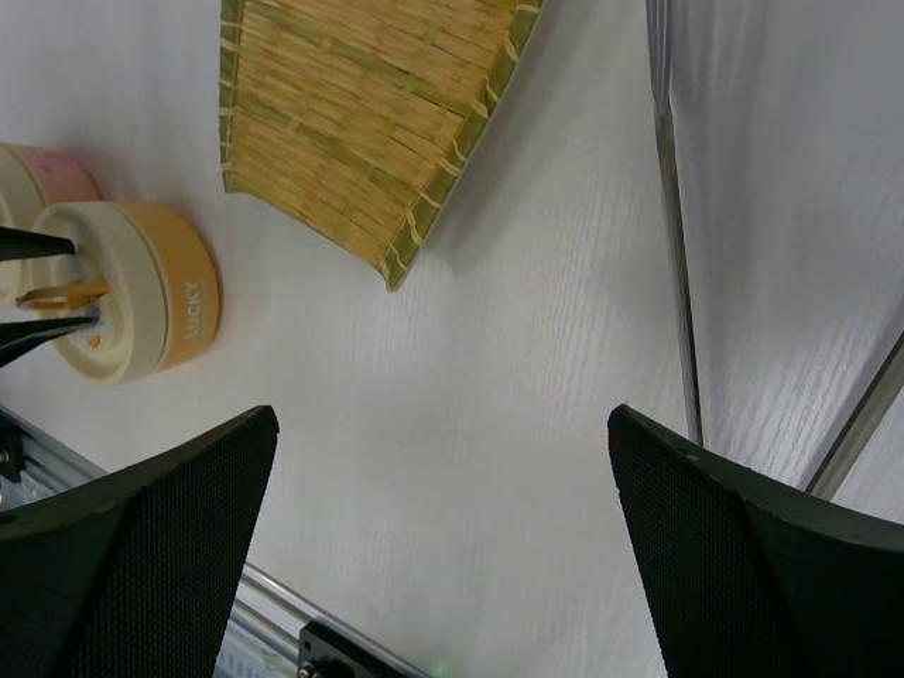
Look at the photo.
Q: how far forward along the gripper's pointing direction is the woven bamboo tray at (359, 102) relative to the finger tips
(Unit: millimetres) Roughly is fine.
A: 180 mm.
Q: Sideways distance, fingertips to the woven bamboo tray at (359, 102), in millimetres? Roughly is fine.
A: 40 mm to the left, approximately.
